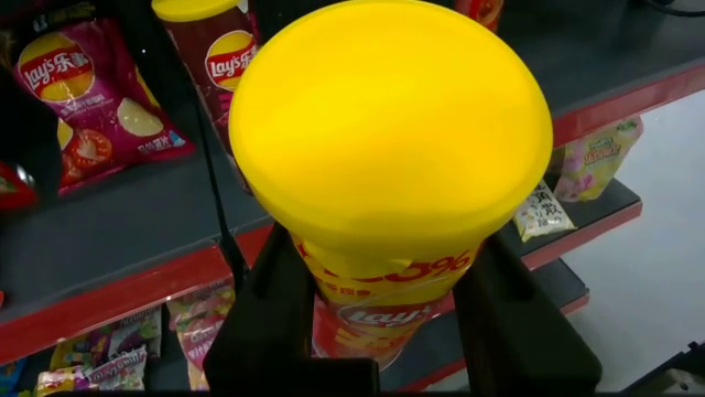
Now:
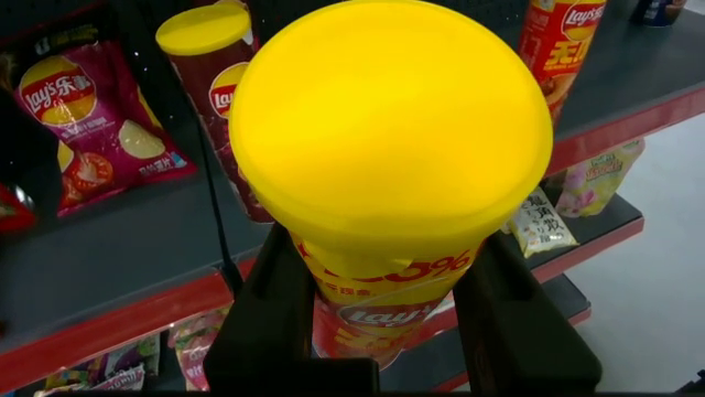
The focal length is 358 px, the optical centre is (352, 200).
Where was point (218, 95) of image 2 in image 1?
[214, 63]
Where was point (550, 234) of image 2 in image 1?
[548, 218]
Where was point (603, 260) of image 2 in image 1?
[602, 248]
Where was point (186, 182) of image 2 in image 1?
[185, 160]
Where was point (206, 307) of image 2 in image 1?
[204, 280]
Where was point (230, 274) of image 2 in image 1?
[229, 246]
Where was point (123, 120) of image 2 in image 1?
[122, 98]
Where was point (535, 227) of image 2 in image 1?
[533, 211]
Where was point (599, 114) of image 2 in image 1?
[595, 91]
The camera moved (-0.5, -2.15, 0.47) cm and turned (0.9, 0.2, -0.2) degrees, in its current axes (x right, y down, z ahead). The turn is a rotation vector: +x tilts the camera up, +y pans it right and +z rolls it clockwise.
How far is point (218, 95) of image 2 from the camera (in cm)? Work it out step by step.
In image 1: (214, 63)
Lens distortion: small
Corrected for the turn = (214, 63) rotated by (-0.9, -0.2, 0.2) degrees = (214, 69)
Shift in y = 69 - 95 = -26 px
Pixels from centre = 69 - 200 = -131 px
Depth = (focal length × move down - pixels from centre × move ahead) / shift = (358 × (-2.15) - (-131) × 0.47) / (-26) = (-769.7 - (-61.57)) / (-26) = -708.13 / (-26) = 27.2 cm
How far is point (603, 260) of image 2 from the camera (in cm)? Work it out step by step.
In image 1: (602, 248)
Lens distortion: small
Corrected for the turn = (602, 248) rotated by (-0.9, -0.2, 0.2) degrees = (601, 254)
Shift in y = 254 - 260 = -6 px, too small to triangulate
Depth ≈ 131.9 cm
